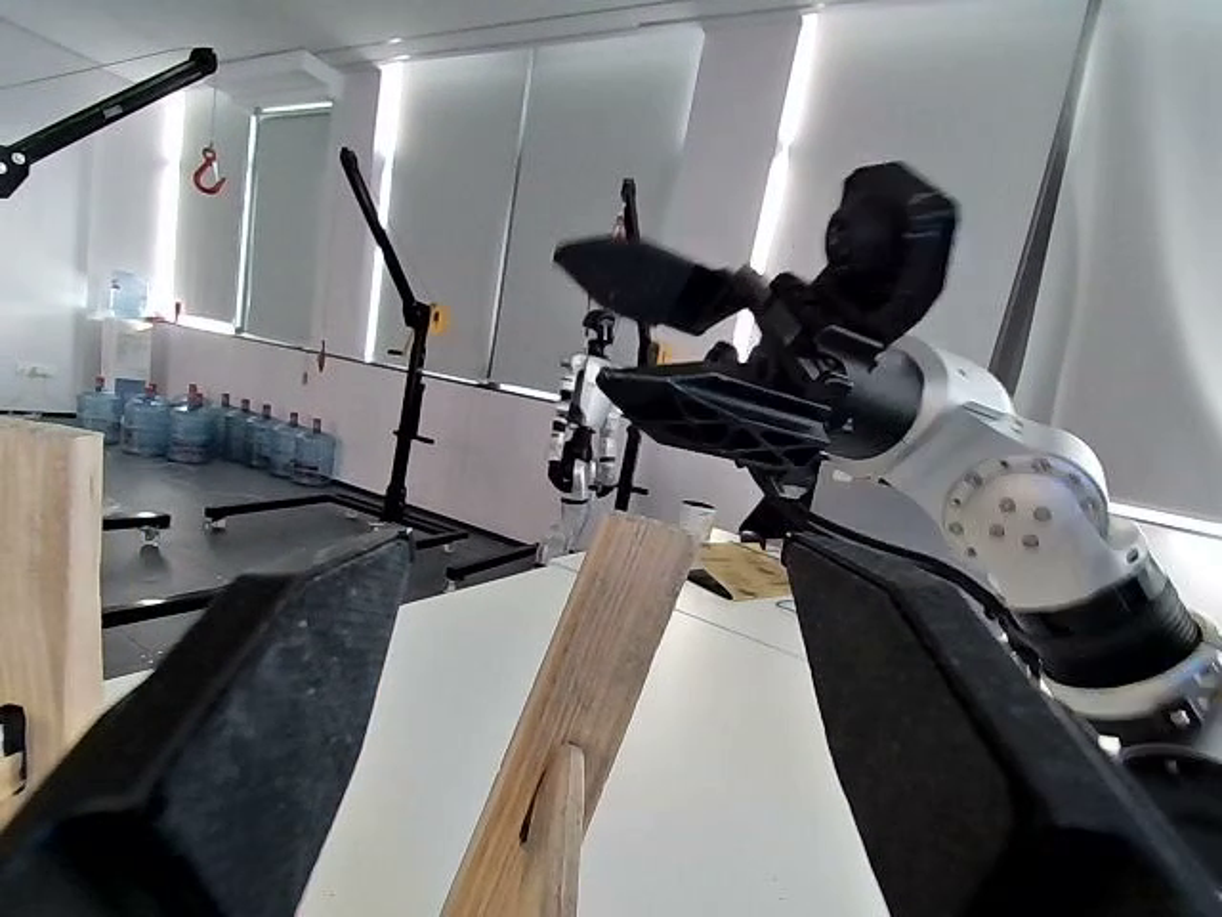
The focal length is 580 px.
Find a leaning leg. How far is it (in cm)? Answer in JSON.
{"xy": [590, 705], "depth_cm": 14.3}
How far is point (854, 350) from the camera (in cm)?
20.7
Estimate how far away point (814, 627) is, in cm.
9.0
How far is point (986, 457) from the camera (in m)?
0.24
